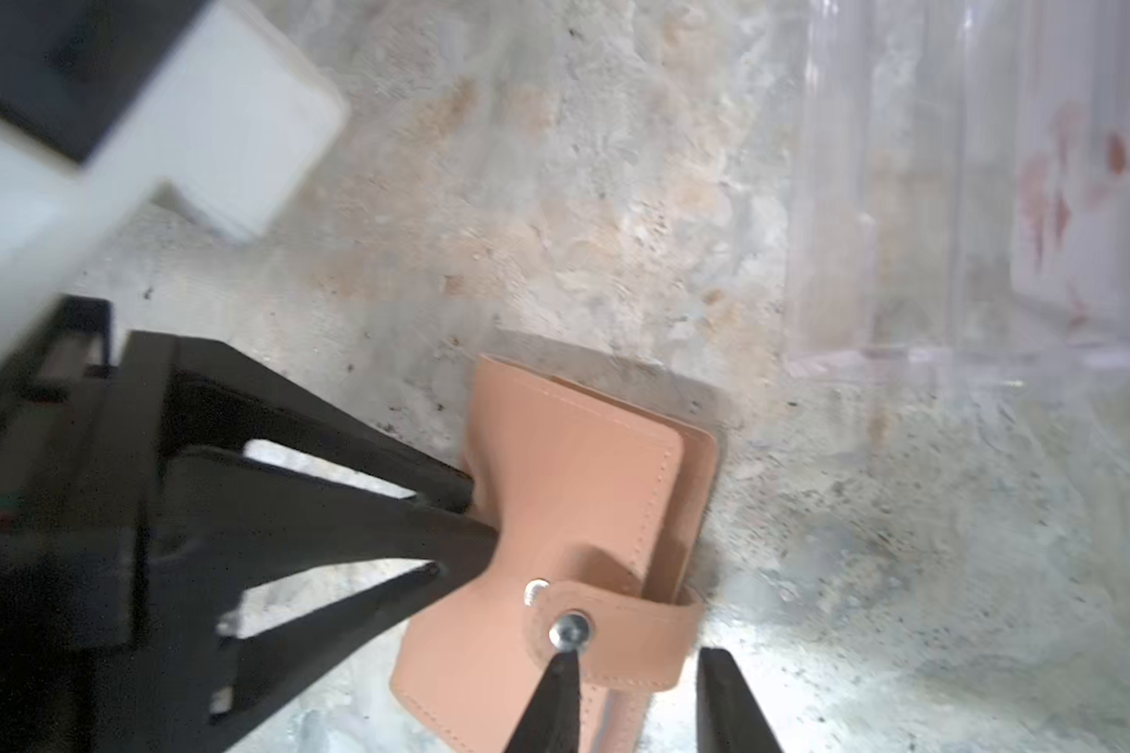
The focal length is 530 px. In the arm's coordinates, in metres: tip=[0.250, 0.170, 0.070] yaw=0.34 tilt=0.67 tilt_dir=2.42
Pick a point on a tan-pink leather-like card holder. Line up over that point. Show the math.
Tan-pink leather-like card holder: at (594, 473)
Spot straight below the gripper: (721, 585)
Error right in the picture ~ -0.030 m
Error up in the picture ~ 0.030 m
Picture right, in the arm's axes = (cos(yaw), sin(yaw)) = (cos(0.34), sin(0.34)) = (0.943, 0.333)
Picture up, in the arm's axes = (-sin(yaw), cos(yaw)) = (-0.333, 0.943)
Move = error right * picture right + error up * picture up = -0.030 * (0.943, 0.333) + 0.030 * (-0.333, 0.943) = (-0.038, 0.018) m
Target = tip + move = (0.250, 0.170) + (-0.038, 0.018) = (0.212, 0.188) m
Distance to move = sqrt((-0.038)**2 + 0.018**2) = 0.042 m
Lined up to begin with (within 0.02 m)? 0.042 >= 0.02, so no
